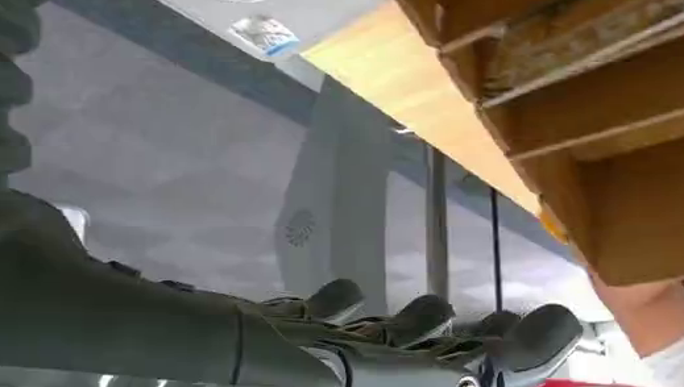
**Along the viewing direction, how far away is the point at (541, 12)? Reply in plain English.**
The point at (541, 12) has a depth from the camera of 16.6 centimeters.

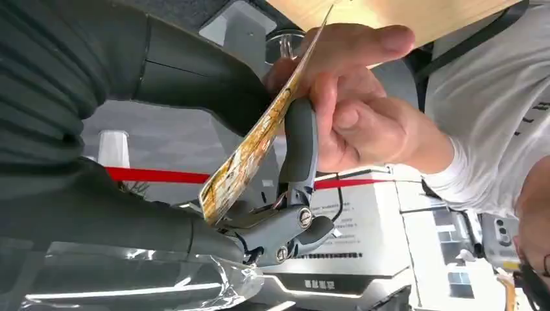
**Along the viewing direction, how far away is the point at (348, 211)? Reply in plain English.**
The point at (348, 211) has a depth from the camera of 518.0 centimeters.

